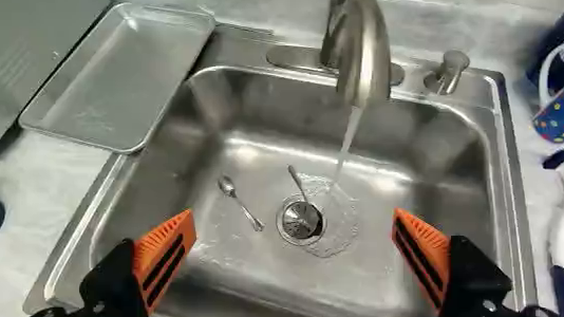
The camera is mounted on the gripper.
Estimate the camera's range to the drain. Maybe 58.4 cm.
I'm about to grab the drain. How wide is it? The drain: about 10.7 cm.
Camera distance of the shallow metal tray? Depth: 46.1 cm.
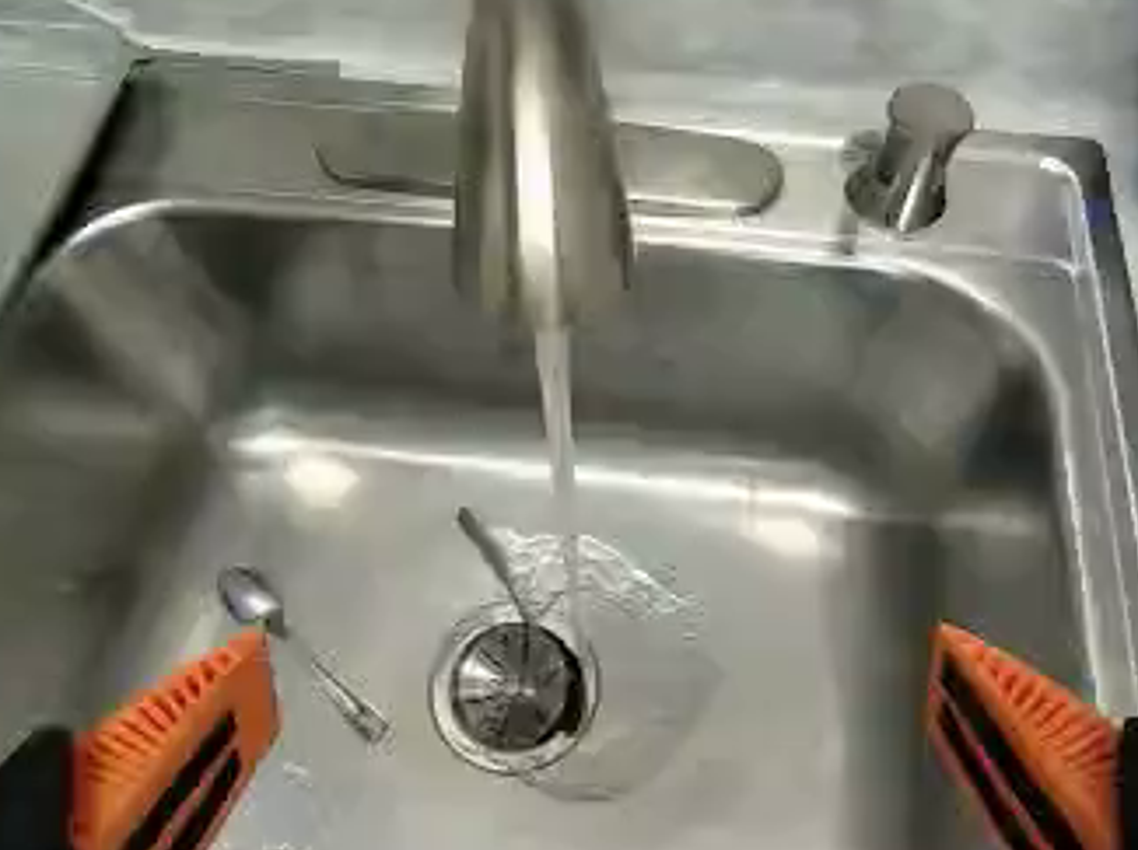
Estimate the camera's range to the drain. Maybe 57.5 cm.
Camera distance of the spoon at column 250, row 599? Depth: 58.0 cm.
